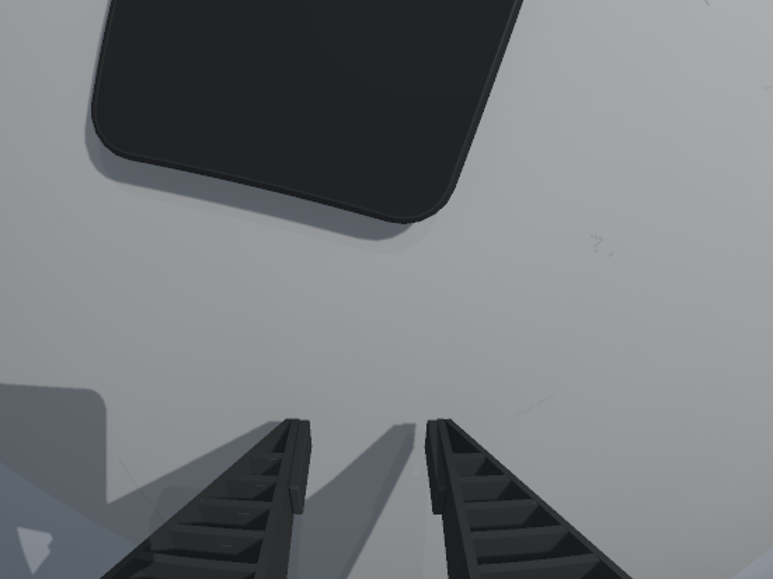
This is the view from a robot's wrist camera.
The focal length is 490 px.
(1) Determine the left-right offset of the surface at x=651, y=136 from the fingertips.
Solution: 0.062 m to the right
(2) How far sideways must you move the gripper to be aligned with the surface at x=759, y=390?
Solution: 0.135 m to the right
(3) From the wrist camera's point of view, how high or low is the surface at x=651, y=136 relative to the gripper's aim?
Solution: 0.073 m up
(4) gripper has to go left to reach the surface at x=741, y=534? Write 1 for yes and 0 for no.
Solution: 0
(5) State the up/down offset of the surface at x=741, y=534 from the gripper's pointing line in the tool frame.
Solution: 0.097 m down
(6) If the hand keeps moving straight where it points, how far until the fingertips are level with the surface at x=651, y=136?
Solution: about 0.010 m
